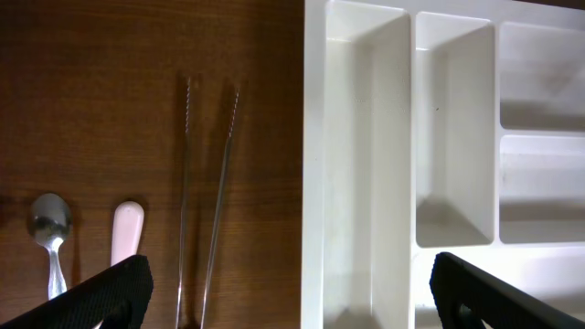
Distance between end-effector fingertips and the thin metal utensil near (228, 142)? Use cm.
~18.3 centimetres.
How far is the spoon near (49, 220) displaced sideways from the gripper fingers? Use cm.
Left by 19.0 centimetres.
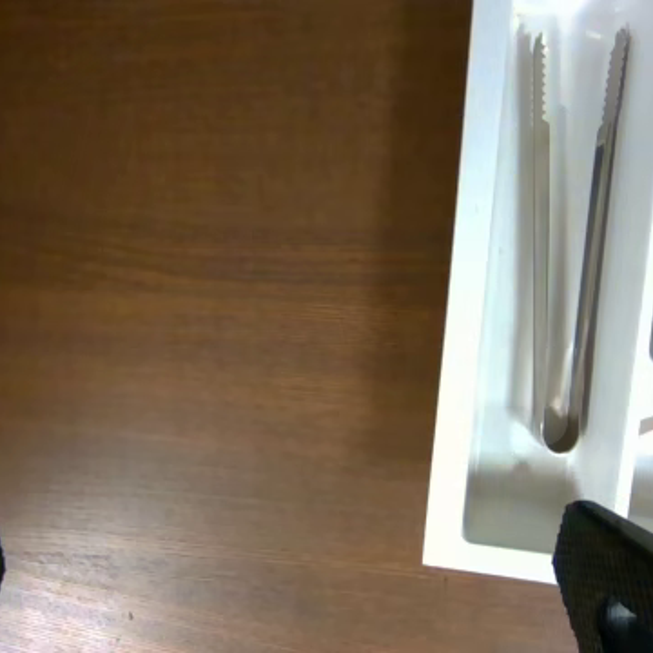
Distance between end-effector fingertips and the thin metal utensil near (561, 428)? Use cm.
~28.9 centimetres.
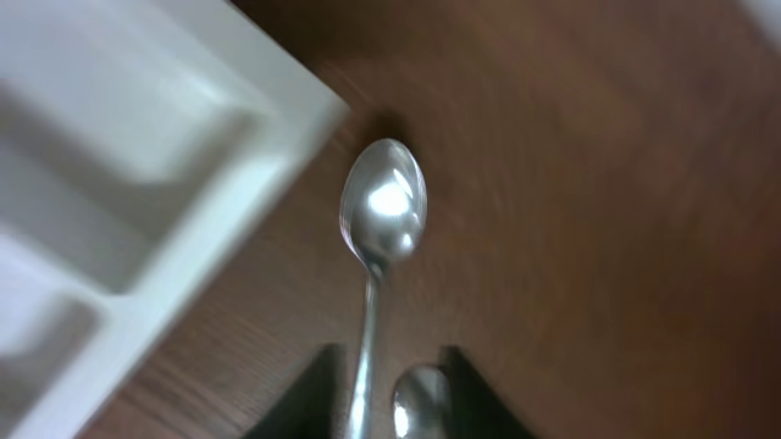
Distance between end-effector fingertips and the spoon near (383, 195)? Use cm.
~11.5 centimetres.
